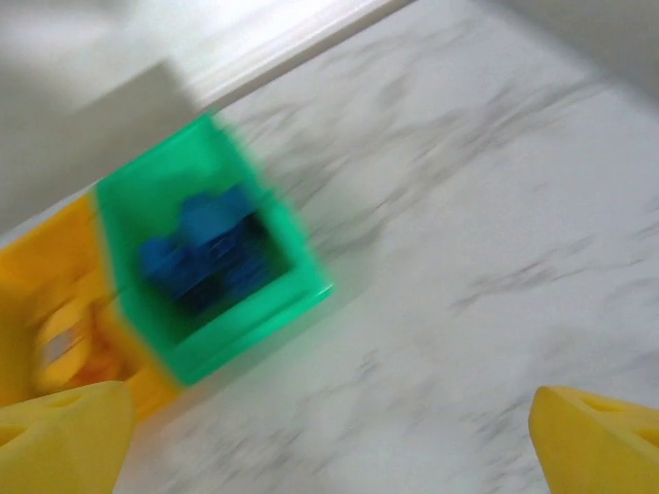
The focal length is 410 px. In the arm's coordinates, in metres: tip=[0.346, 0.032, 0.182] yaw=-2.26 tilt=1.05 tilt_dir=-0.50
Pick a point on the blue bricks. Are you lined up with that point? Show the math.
Blue bricks: pixel (206, 252)
Where the gripper would land if lowered straight down: (431, 473)
Gap right in the picture ≈ -0.135 m
Gap up in the picture ≈ 0.140 m
Picture right, in the arm's axes = (cos(yaw), sin(yaw)) = (cos(-2.26), sin(-2.26)) = (-0.636, -0.772)
Picture up, in the arm's axes = (-sin(yaw), cos(yaw)) = (0.772, -0.636)
Move = gap right × picture right + gap up × picture up = -0.135 × (-0.636, -0.772) + 0.140 × (0.772, -0.636) = (0.194, 0.015) m
Goal = tip + move = (0.346, 0.032) + (0.194, 0.015) = (0.540, 0.047) m
Length of the move = √(0.194² + 0.015²) = 0.195 m
Lined up (within 0.02 m)? 0.195 ≥ 0.02, so no
